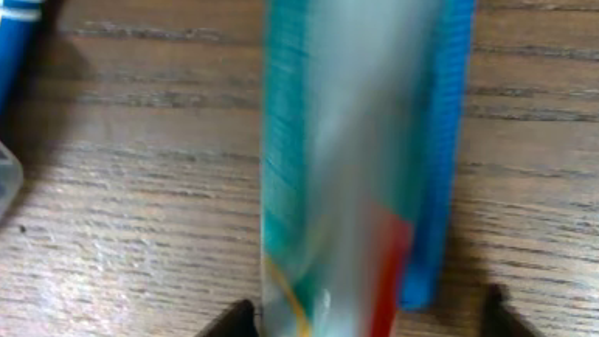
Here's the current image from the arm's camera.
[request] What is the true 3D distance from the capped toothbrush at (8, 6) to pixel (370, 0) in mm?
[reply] 55 millimeters.
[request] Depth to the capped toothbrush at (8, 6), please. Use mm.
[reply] 82 millimeters.
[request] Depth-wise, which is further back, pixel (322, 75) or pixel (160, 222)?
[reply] Pixel (160, 222).
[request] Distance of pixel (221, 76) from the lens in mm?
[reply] 88 millimeters.
